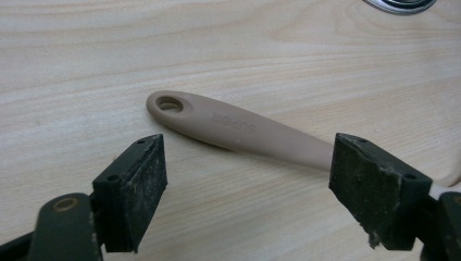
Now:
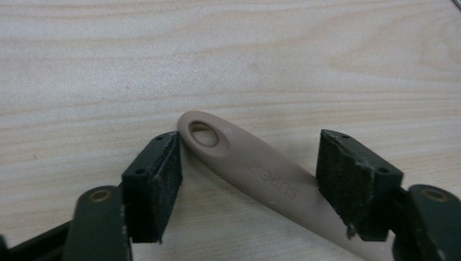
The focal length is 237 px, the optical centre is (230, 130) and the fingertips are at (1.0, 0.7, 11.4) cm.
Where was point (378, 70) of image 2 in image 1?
[307, 39]
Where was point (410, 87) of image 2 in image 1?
[332, 50]
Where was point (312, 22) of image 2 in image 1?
[251, 8]
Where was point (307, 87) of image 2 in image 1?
[255, 55]
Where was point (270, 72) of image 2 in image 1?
[225, 45]
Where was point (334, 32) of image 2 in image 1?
[268, 14]
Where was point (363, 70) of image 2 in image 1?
[295, 40]
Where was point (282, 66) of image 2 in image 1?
[233, 41]
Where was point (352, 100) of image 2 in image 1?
[291, 62]
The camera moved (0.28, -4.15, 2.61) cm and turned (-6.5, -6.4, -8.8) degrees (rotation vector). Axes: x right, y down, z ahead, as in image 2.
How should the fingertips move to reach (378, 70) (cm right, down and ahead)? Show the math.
Match in image 1: (307, 39)
Lens distortion: small
With the camera's turn undone = (307, 39) rotated by (6.5, 6.4, 8.8) degrees = (359, 18)
Parallax in y = 18 - 70 = -52 px
Pixels from centre = 18 - 130 = -112 px
Depth = (focal length × move down - pixels from centre × move ahead) / parallax = (237 × (-4.15) - (-112) × 2.61) / (-52) = (-983.55 - (-292.32)) / (-52) = -691.23 / (-52) = 13.3 cm
Right of the camera = (x - centre x) × depth / focal length = (378 - 230) × 13.3 / 237 = 8.3 cm
Down from the camera = (y - centre y) × depth / focal length = (70 - 130) × 13.3 / 237 = -3.4 cm
From the fingertips = (right, down, depth) - fingertips = (8.3, -3.4, 13.3) - (1.0, 0.7, 11.4) = (7.3, -4.1, 1.9) cm
Between the fingers? no
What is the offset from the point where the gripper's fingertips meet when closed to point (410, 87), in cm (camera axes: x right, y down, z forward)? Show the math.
Match in image 1: (332, 50)
Lens distortion: small
With the camera's turn undone = (332, 50) rotated by (6.5, 6.4, 8.8) degrees = (385, 34)
Parallax in y = 34 - 87 = -53 px
Pixels from centre = 34 - 130 = -96 px
Depth = (focal length × move down - pixels from centre × move ahead) / parallax = (237 × (-4.15) - (-96) × 2.61) / (-53) = (-983.55 - (-250.56)) / (-53) = -732.99 / (-53) = 13.8 cm
Right of the camera = (x - centre x) × depth / focal length = (410 - 230) × 13.8 / 237 = 10.5 cm
Down from the camera = (y - centre y) × depth / focal length = (87 - 130) × 13.8 / 237 = -2.5 cm
From the fingertips = (right, down, depth) - fingertips = (10.5, -2.5, 13.8) - (1.0, 0.7, 11.4) = (9.5, -3.2, 2.4) cm
Between the fingers? no
